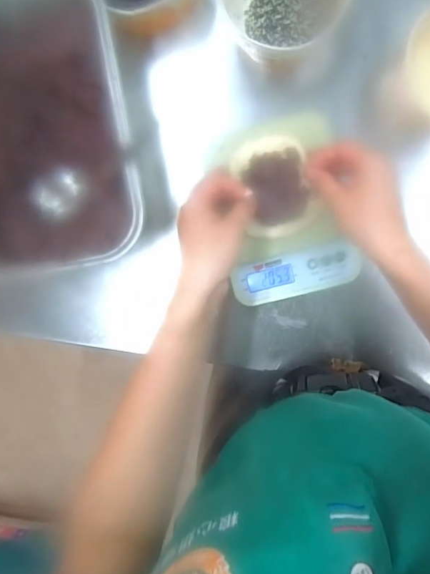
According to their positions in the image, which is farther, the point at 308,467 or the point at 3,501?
the point at 3,501

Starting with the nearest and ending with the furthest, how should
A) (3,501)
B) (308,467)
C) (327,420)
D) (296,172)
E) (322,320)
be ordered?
(308,467) < (327,420) < (296,172) < (322,320) < (3,501)

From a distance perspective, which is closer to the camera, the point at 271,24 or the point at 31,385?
the point at 271,24

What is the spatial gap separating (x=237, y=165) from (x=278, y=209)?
63 millimetres

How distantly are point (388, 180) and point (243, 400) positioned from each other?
0.291 m

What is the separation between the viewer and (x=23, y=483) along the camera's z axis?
1534 mm

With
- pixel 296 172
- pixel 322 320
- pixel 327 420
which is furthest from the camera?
pixel 322 320

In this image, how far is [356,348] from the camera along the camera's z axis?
0.495m

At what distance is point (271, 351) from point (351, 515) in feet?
0.985

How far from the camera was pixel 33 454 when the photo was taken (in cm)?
156.2

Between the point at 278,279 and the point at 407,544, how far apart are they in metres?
0.320

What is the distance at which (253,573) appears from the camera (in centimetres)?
18.8

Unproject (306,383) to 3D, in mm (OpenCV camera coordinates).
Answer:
(88, 91, 404)

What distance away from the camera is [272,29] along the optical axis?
455mm

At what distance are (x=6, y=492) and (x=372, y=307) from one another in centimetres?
150.8

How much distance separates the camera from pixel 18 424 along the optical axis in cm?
156.3

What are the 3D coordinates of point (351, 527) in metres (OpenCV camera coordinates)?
(0.065, 0.113, 0.201)

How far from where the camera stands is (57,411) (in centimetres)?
160.1

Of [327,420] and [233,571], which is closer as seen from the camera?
[233,571]

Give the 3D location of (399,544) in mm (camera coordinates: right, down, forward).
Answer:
(84, 116, 190)

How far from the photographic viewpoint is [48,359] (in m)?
1.618

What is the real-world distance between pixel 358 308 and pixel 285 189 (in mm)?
170

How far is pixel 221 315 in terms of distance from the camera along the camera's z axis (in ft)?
2.095
